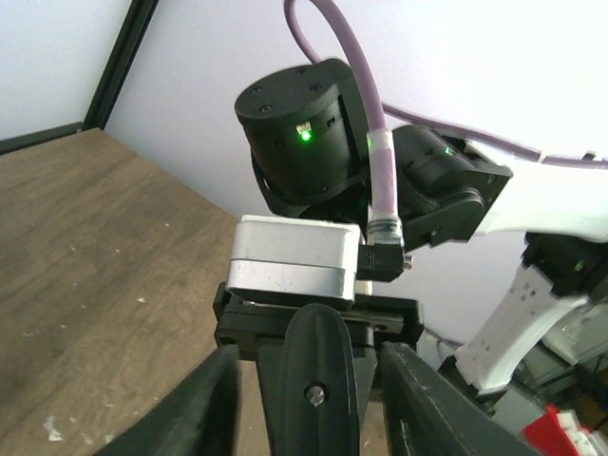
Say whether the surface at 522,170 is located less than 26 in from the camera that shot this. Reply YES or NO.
YES

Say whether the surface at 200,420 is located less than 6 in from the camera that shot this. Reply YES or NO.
YES

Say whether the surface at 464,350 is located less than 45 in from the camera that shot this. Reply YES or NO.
YES

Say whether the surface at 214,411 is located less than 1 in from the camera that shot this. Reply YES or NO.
NO

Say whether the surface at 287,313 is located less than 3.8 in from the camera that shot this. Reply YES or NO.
NO

